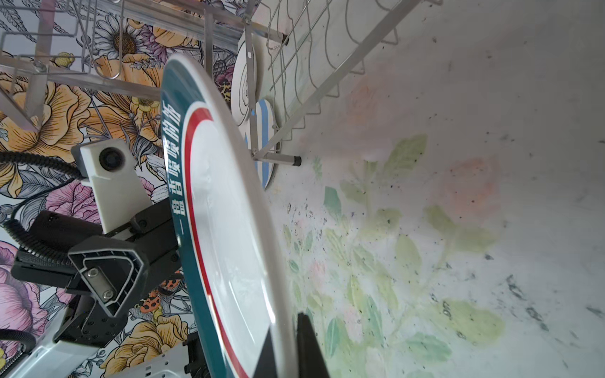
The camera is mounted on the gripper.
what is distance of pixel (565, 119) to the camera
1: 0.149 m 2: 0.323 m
1
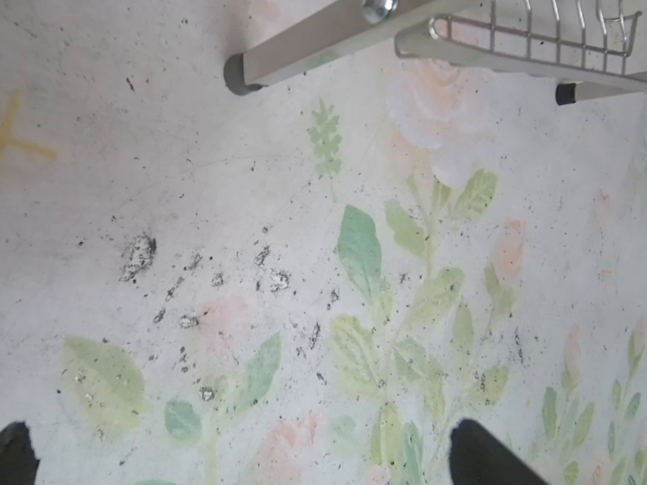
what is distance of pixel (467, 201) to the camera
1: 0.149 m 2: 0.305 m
2
